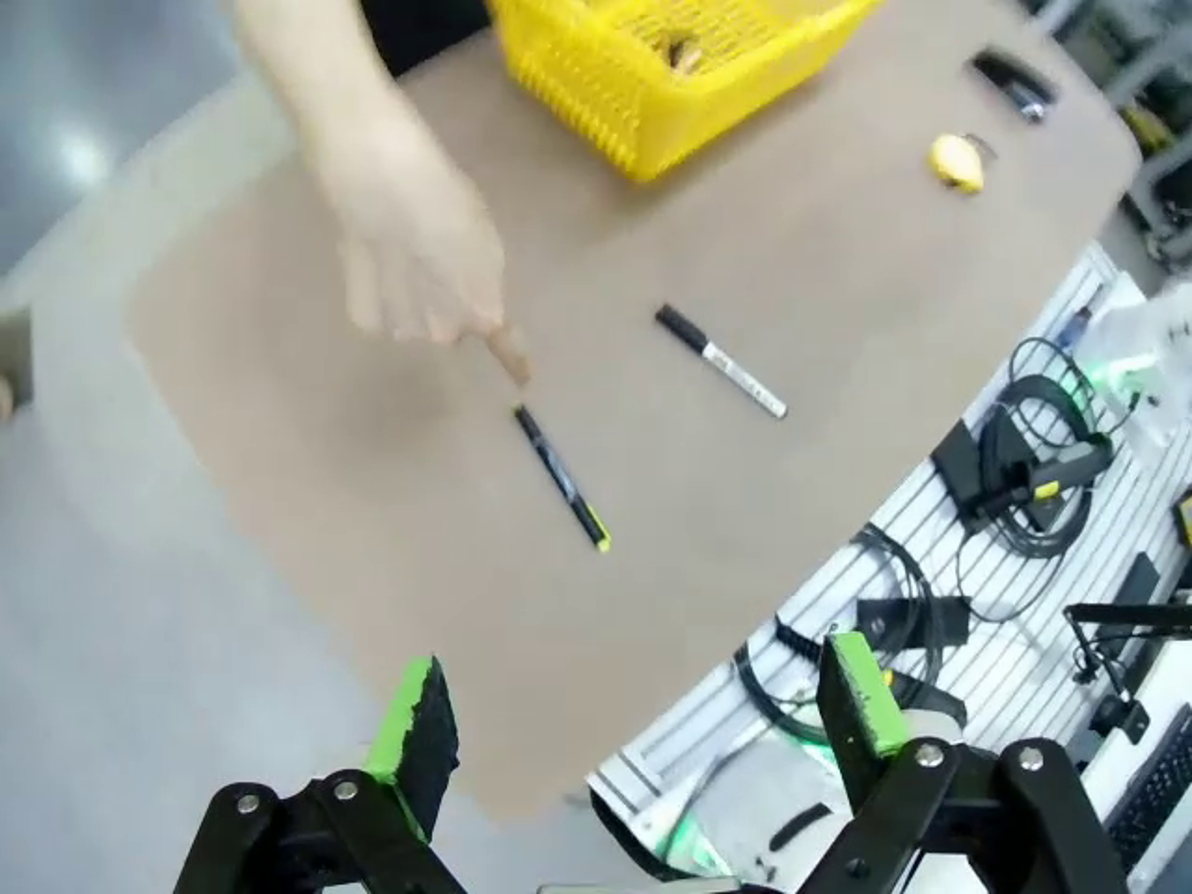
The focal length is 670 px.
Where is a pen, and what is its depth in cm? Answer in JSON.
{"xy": [684, 330], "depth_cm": 54.6}
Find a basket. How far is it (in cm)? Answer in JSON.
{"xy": [680, 112], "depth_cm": 42.8}
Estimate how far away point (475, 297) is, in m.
0.359
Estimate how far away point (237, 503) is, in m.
0.497
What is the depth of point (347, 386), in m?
0.519
